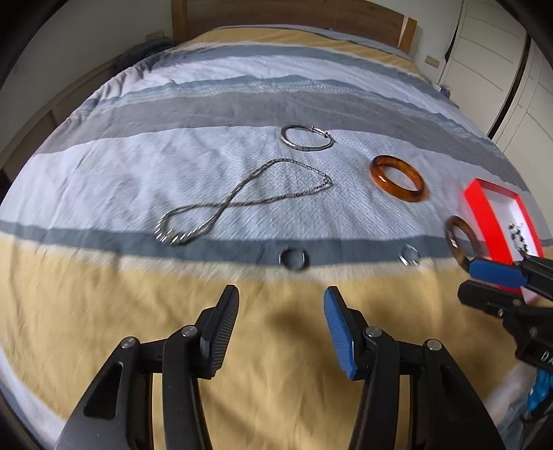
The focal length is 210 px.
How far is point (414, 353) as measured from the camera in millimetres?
59

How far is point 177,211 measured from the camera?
0.581 feet

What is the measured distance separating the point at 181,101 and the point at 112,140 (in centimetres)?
15.2

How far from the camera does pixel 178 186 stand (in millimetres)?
194

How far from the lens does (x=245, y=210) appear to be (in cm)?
18.4

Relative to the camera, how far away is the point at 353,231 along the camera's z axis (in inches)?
7.09

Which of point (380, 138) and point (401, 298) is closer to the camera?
point (401, 298)

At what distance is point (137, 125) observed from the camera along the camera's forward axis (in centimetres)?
26.4

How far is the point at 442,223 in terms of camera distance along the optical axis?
195 mm

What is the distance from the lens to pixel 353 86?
409 millimetres

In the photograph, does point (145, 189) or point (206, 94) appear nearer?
point (145, 189)

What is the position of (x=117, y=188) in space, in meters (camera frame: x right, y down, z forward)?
(-0.186, -0.053, 0.186)

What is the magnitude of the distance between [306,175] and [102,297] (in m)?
0.223

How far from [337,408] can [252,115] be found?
0.355m

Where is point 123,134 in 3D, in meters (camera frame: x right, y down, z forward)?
(-0.258, -0.164, 0.247)

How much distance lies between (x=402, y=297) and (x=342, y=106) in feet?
1.077

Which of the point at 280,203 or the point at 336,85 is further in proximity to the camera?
the point at 336,85
